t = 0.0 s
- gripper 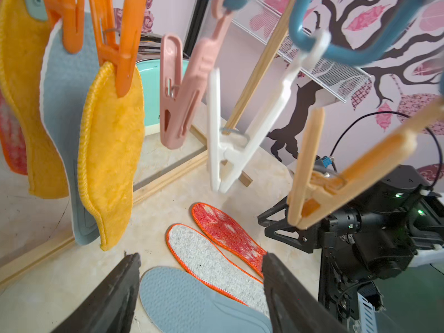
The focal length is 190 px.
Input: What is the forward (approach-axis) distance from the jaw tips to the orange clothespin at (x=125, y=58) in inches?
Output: Approx. 2.8 inches
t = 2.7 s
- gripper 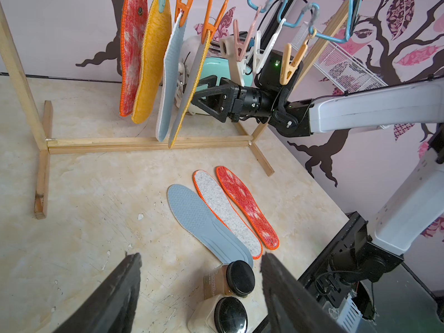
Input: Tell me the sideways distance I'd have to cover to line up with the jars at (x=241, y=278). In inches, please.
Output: 2.5 inches to the right
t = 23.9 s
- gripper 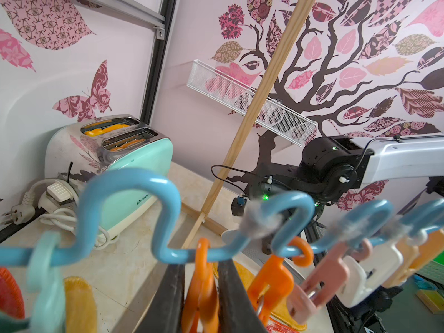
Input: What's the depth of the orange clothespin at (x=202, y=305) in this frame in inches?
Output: Approx. 2.9 inches
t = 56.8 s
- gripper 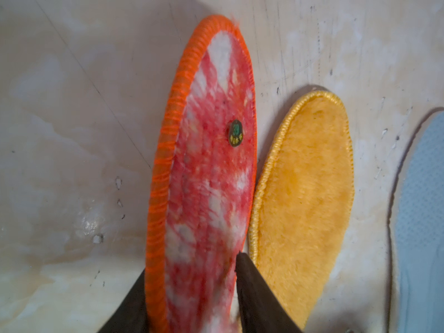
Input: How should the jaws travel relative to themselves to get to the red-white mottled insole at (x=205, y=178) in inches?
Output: 0.1 inches to the right, 1.8 inches up and 0.2 inches forward
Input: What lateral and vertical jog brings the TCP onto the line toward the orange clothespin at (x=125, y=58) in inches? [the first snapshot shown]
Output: 1.8 inches to the left and 3.5 inches up
